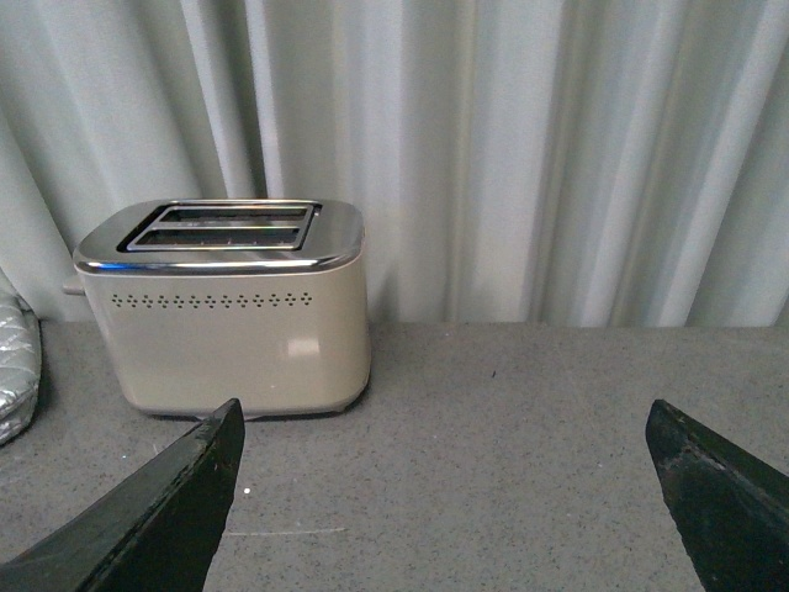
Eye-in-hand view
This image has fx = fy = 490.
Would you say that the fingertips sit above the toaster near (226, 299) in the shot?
No.
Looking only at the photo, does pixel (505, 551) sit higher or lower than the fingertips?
Pixel (505, 551) is lower in the photo.
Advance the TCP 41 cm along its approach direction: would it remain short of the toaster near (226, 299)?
No
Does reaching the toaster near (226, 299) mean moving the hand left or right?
The toaster near (226, 299)? left.
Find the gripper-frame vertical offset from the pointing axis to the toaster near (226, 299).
It's 13.3 cm down in the gripper's frame.
